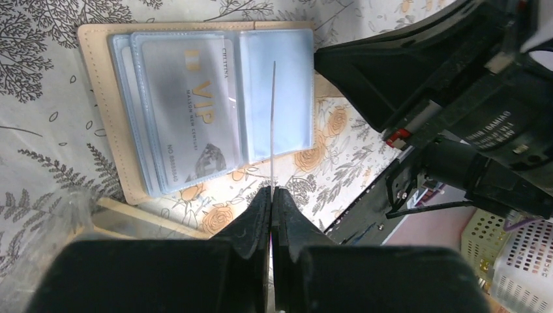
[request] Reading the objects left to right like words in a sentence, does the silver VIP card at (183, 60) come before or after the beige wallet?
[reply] After.
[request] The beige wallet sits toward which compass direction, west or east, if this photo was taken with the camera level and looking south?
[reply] East.
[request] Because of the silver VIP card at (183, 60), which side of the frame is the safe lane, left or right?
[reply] Right.
